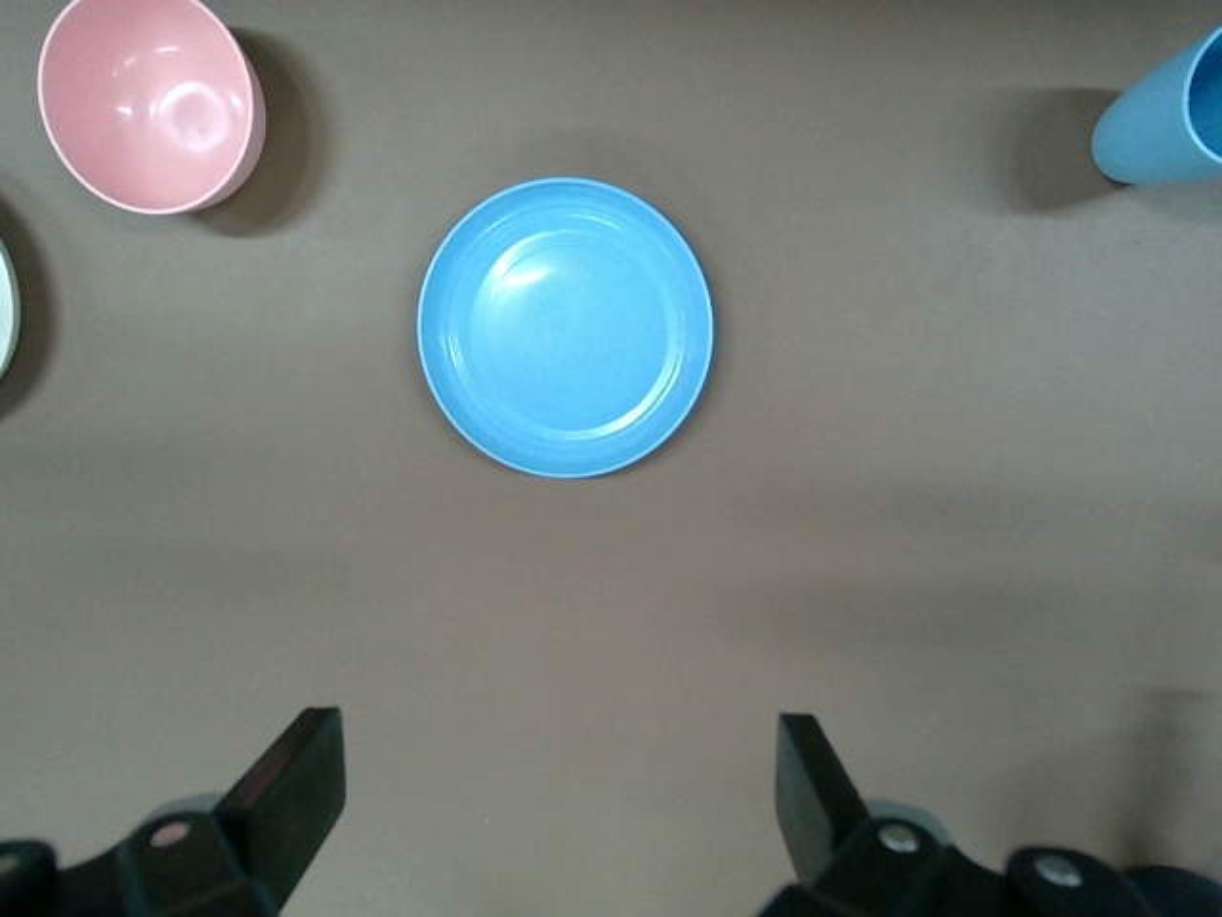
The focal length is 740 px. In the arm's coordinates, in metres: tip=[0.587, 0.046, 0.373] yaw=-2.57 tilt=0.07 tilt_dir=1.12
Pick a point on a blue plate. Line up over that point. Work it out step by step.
Blue plate: pixel (566, 323)
Where the gripper would land: (625, 465)
Gap right in the picture ~ -0.039 m
Gap up in the picture ~ 0.101 m
Picture right, in the arm's axes = (cos(yaw), sin(yaw)) = (cos(-2.57), sin(-2.57)) = (-0.841, -0.541)
Picture up, in the arm's axes = (-sin(yaw), cos(yaw)) = (0.541, -0.841)
Move = gap right * picture right + gap up * picture up = -0.039 * (-0.841, -0.541) + 0.101 * (0.541, -0.841) = (0.087, -0.064) m
Target = tip + move = (0.587, 0.046) + (0.087, -0.064) = (0.674, -0.018) m
Distance to move = sqrt(0.087**2 + (-0.064)**2) = 0.108 m
Already lined up (within 0.02 m)? 0.108 >= 0.02, so no
